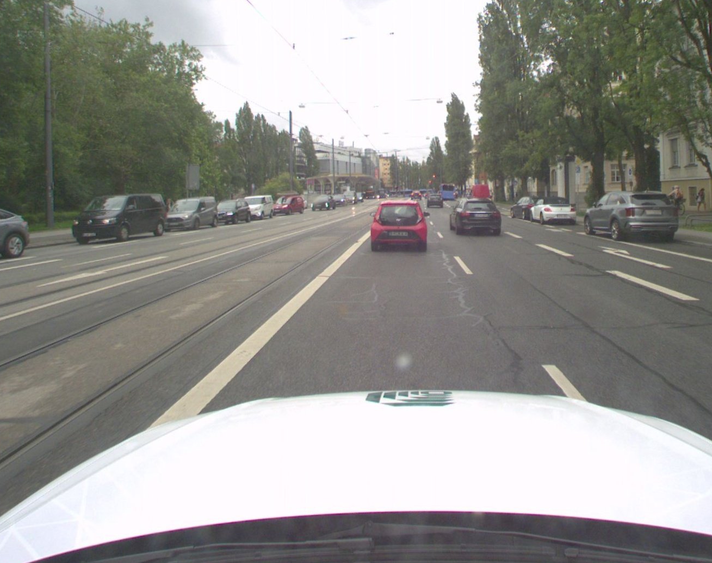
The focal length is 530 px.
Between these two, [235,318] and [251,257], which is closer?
[235,318]

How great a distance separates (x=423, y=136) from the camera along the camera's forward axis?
251 feet

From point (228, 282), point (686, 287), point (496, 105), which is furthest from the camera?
point (496, 105)

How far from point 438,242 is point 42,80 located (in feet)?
80.4

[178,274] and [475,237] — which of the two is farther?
[475,237]

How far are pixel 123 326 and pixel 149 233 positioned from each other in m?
19.2

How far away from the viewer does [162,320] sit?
6978 mm

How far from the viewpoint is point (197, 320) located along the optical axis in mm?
6992

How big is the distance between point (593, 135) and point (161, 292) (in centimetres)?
3375

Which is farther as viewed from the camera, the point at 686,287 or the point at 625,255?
the point at 625,255

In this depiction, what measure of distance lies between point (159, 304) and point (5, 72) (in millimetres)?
25349

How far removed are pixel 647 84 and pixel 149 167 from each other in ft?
151

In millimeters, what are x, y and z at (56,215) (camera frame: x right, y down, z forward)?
(-19318, -4456, 36021)

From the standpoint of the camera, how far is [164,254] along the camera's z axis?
620 inches

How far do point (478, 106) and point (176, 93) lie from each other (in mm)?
37066

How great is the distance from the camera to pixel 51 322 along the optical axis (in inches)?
283

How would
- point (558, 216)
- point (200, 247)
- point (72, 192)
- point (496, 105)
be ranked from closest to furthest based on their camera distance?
point (200, 247) < point (558, 216) < point (72, 192) < point (496, 105)

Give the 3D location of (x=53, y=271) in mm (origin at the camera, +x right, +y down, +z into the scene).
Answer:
(-6666, -321, 12523)

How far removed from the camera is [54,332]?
6598 millimetres

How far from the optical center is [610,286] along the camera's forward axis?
8598mm

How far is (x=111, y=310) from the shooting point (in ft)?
25.5

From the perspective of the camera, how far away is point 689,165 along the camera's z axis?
3273 centimetres

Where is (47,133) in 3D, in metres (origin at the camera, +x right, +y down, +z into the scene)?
(-16.89, -8.23, 29.80)
